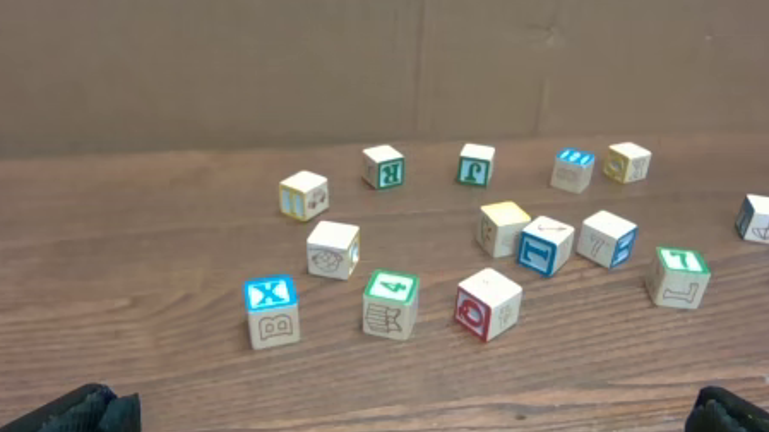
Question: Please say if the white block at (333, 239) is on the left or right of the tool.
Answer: Left.

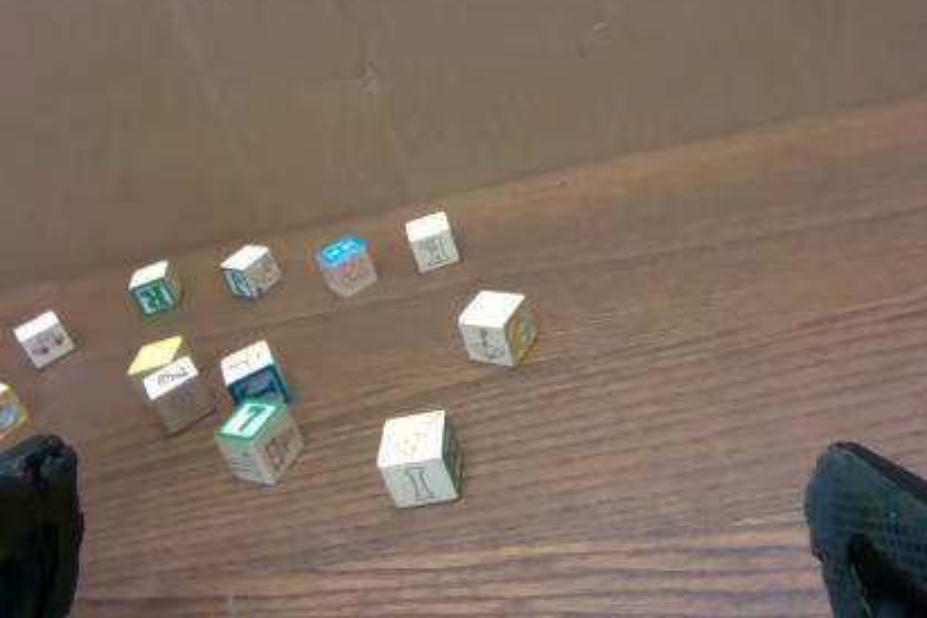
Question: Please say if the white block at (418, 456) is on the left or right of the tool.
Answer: Left.

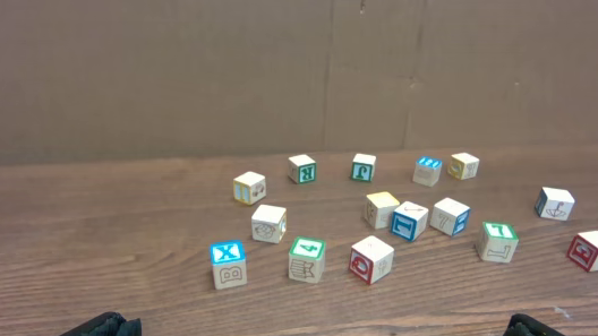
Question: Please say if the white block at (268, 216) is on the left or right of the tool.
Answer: Left.

